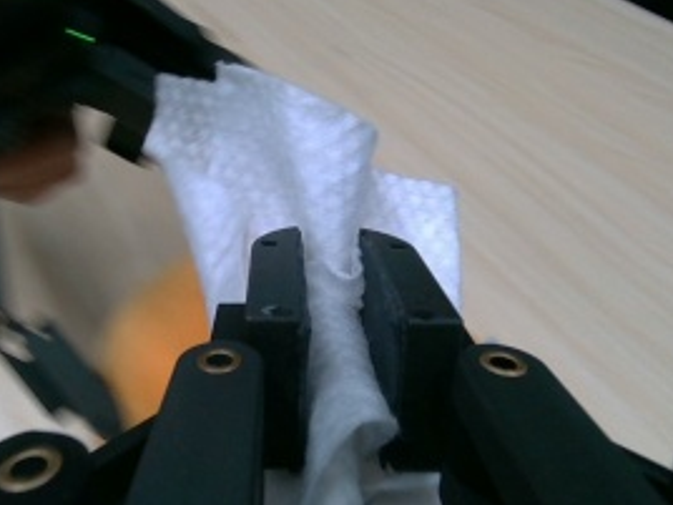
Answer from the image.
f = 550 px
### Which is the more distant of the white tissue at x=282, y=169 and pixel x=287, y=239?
The white tissue at x=282, y=169

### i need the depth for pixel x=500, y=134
34.7 cm

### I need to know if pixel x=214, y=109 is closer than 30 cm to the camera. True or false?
True

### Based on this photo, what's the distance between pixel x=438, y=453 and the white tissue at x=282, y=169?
7.2 cm

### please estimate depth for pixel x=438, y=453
8.0 cm

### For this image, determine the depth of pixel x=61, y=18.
12.6 cm

